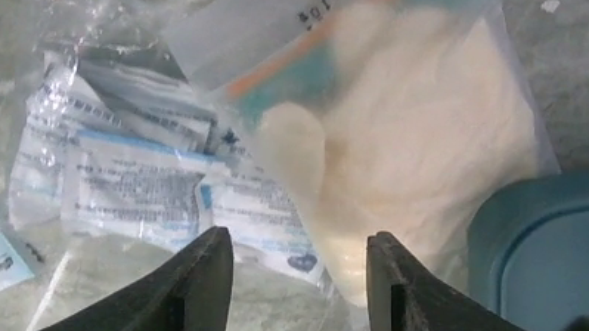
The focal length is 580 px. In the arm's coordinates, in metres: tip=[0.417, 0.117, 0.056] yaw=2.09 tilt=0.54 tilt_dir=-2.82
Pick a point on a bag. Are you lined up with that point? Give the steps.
Bag: at (357, 61)
Going straight down, the gripper lands at: (302, 203)
Gap right in the image ≈ 0.015 m
Gap up in the image ≈ 0.041 m
Image right, in the arm's axes = (cos(yaw), sin(yaw)) = (cos(2.09), sin(2.09)) = (-0.496, 0.868)
Image up, in the arm's axes = (-sin(yaw), cos(yaw)) = (-0.868, -0.496)
Move = gap right · image right + gap up · image up = 0.015 · (-0.496, 0.868) + 0.041 · (-0.868, -0.496) = (-0.043, -0.007) m
Goal = tip + move = (0.417, 0.117) + (-0.043, -0.007) = (0.374, 0.110) m
Distance to move = √((-0.043)² + (-0.007)²) = 0.044 m
Lined up (within 0.02 m)? 0.044 ≥ 0.02, so no
